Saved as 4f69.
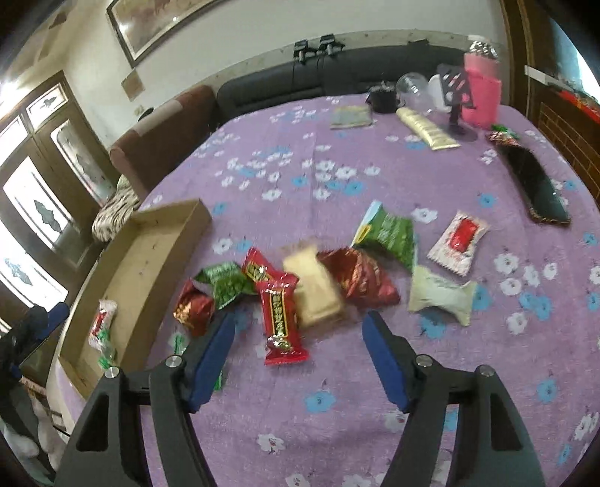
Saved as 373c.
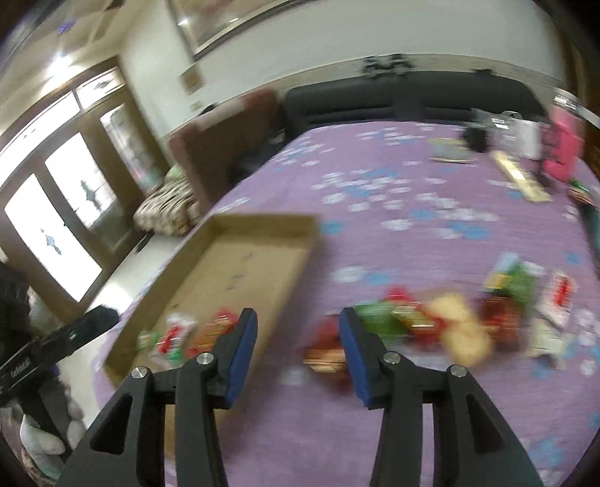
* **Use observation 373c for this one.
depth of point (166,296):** 29.6cm
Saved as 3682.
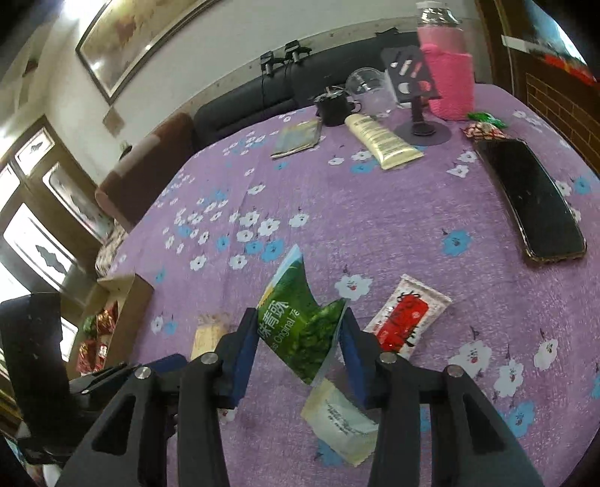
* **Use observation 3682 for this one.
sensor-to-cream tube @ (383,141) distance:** 23.9cm
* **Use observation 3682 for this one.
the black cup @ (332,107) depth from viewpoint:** 33.1cm
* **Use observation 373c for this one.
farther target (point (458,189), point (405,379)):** point (458,189)
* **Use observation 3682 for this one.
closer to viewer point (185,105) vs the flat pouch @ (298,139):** the flat pouch @ (298,139)
